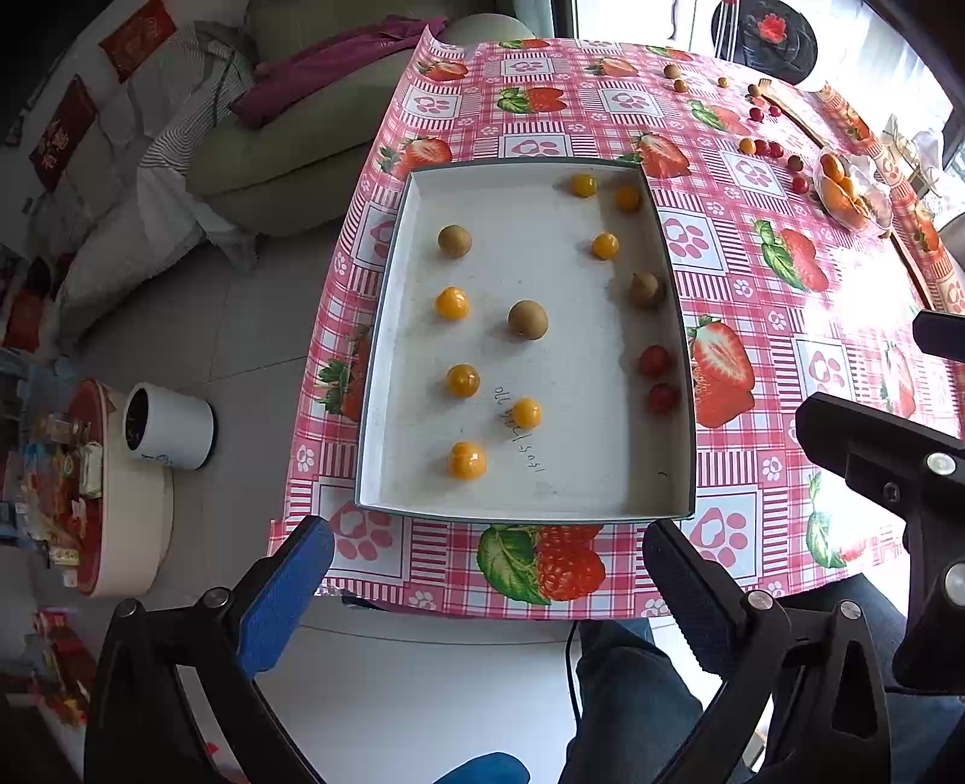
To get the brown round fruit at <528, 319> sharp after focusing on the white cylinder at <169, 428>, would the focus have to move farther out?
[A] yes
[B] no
B
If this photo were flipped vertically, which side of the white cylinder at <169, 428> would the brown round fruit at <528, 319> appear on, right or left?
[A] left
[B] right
B
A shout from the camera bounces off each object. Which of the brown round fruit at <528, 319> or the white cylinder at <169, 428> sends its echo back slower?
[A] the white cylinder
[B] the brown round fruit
A
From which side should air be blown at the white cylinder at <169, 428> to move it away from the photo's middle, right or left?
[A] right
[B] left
A
